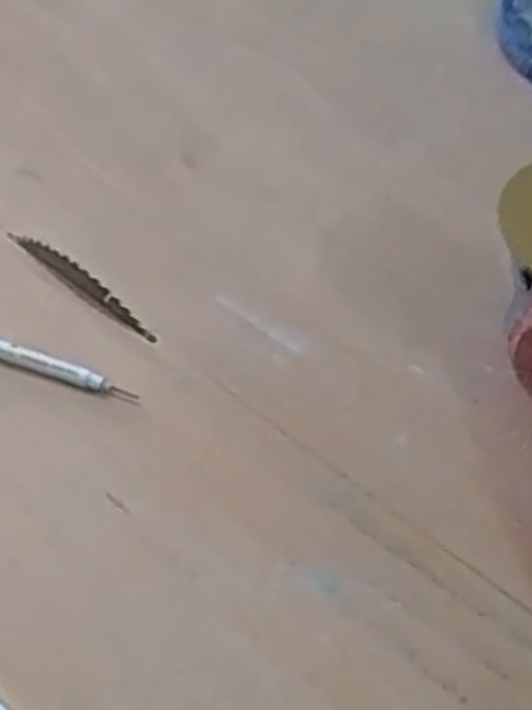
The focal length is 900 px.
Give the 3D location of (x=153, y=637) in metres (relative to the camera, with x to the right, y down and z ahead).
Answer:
(-0.065, 0.162, 0.507)

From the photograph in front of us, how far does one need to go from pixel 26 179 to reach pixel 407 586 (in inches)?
15.37

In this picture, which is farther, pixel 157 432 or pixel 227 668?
pixel 157 432

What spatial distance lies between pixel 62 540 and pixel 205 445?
4.14 inches

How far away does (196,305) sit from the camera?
2.003 feet

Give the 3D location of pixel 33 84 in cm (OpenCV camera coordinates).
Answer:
(-17.8, -20.5, 70.6)

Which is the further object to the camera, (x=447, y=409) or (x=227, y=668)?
(x=447, y=409)

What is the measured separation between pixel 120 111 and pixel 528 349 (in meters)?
0.360

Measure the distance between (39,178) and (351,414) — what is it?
28.3 cm

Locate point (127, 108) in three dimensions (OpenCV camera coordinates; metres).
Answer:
(-0.107, -0.189, 0.715)

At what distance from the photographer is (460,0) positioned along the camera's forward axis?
0.835m

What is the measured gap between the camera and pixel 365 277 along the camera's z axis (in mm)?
651

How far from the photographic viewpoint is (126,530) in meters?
0.533

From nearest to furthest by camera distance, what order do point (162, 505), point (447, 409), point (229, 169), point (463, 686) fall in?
point (463, 686), point (162, 505), point (447, 409), point (229, 169)

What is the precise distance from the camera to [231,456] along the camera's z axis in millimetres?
561

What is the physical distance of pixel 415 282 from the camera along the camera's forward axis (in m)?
0.659

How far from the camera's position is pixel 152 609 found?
0.513 m

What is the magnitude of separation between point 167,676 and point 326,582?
105mm

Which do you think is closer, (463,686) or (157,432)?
(463,686)

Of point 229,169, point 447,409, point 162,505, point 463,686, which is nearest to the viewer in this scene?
point 463,686

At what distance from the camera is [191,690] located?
0.494m

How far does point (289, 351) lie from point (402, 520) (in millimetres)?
136

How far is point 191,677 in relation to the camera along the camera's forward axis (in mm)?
497
